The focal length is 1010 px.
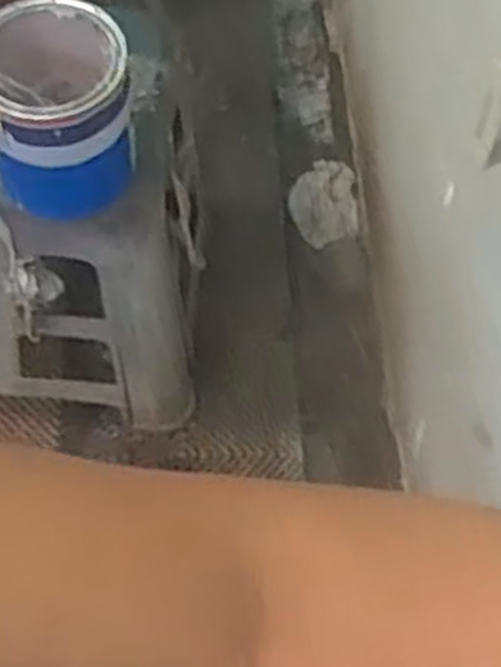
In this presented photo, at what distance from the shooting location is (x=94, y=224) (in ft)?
3.91

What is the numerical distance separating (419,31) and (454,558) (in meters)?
1.68

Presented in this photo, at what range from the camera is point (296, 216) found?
2.13 metres

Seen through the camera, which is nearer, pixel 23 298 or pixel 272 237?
pixel 23 298

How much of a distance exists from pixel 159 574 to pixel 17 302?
3.589 feet

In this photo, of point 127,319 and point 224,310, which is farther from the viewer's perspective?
point 224,310

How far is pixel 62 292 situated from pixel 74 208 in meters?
0.20

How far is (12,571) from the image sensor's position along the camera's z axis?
11.84 inches

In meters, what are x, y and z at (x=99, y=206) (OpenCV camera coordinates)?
(-0.179, -0.151, 1.186)

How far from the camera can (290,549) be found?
1.107ft

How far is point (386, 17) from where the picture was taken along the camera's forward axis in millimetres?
1923

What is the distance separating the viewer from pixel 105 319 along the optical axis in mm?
1386

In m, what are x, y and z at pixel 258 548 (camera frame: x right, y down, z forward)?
(0.003, 0.068, 0.336)

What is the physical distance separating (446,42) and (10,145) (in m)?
1.06

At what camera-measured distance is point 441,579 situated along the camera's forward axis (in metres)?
0.33

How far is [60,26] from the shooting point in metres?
1.12

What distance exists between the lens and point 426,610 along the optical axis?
0.33 m

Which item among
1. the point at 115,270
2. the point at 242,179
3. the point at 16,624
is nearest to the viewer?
the point at 16,624

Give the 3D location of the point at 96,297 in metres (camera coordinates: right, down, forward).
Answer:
(-0.208, -0.050, 1.368)

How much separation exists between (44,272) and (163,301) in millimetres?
174

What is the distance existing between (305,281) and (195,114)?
407 mm

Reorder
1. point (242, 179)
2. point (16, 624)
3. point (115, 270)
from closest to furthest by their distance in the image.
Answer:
1. point (16, 624)
2. point (115, 270)
3. point (242, 179)

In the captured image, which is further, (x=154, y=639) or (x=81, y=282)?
(x=81, y=282)
